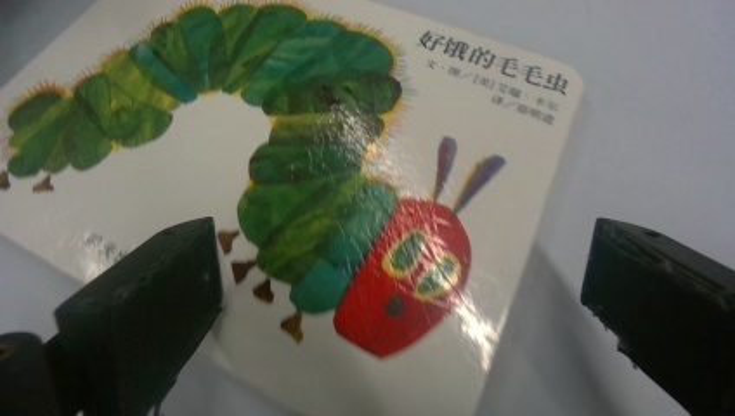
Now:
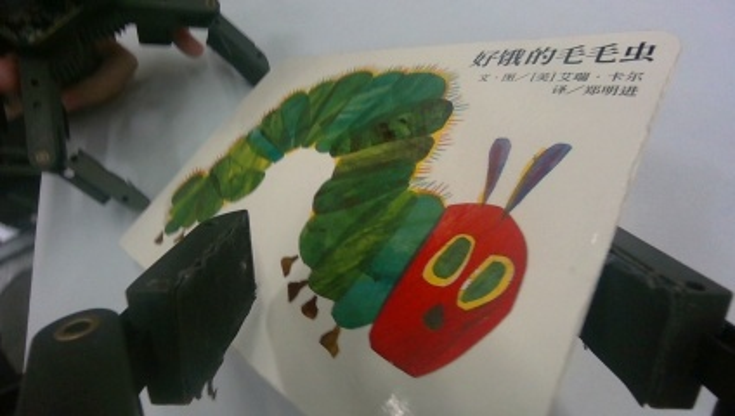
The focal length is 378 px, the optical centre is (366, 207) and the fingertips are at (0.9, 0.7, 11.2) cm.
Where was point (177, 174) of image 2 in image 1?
[11, 81]
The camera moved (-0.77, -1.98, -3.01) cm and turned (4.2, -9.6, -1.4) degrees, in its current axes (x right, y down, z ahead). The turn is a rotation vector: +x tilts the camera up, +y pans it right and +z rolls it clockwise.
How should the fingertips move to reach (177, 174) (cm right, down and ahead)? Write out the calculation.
Match in image 1: (11, 81)
Lens distortion: small
Corrected for the turn = (11, 81) rotated by (-4.2, 9.6, 1.4) degrees = (123, 118)
Parallax in y = 118 - 174 = -56 px
Pixels from centre = 118 - 207 = -89 px
Depth = (focal length * move down - pixels from centre * move ahead) / parallax = (378 * (-1.98) - (-89) * (-3.01)) / (-56) = (-748.44 - 267.89) / (-56) = -1016.33 / (-56) = 18.1 cm
Right of the camera = (x - centre x) * depth / focal length = (177 - 366) * 18.1 / 378 = -9.1 cm
Down from the camera = (y - centre y) * depth / focal length = (174 - 207) * 18.1 / 378 = -1.6 cm
Offset = (right, down, depth) - fingertips = (-9.1, -1.6, 18.1) - (0.9, 0.7, 11.2) = (-10.0, -2.3, 6.9) cm
Between the fingers? no
